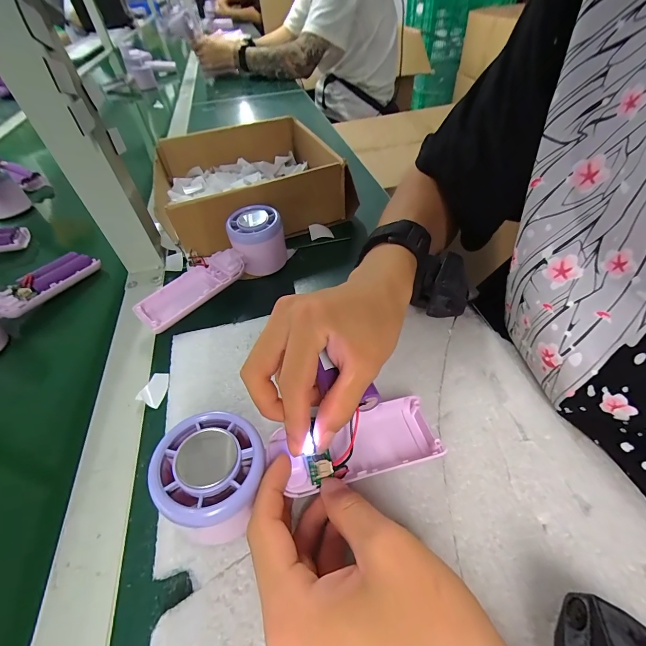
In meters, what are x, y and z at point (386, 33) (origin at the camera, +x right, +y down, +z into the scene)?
(0.197, -0.903, 1.018)

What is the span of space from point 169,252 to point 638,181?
41.1 centimetres

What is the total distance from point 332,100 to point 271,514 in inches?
51.48

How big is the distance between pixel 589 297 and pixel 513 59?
16.0 centimetres

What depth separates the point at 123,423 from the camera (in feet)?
0.832

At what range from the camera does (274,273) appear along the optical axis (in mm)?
358

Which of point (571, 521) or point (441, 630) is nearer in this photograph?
point (441, 630)

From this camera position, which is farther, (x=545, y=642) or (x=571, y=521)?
(x=571, y=521)

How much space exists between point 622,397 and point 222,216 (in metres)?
0.361

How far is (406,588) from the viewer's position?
117 mm

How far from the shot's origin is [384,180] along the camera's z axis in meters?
0.846

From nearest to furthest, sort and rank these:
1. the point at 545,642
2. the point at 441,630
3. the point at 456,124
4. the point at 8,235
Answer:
the point at 441,630
the point at 545,642
the point at 456,124
the point at 8,235

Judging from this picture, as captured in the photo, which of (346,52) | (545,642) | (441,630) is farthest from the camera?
(346,52)

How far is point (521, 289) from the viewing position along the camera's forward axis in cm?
22.6

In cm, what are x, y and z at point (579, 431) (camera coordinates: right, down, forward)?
(16.8, 7.1, 21.4)

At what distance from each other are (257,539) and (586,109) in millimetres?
270

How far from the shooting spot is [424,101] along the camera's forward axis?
233.4cm

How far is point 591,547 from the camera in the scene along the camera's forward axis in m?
0.174

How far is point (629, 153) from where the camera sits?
16.3cm

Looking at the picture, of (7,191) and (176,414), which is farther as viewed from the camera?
(7,191)

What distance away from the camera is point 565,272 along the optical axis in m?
0.200

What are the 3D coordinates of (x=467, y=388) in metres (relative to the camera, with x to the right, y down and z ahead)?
(0.108, 0.048, 0.242)
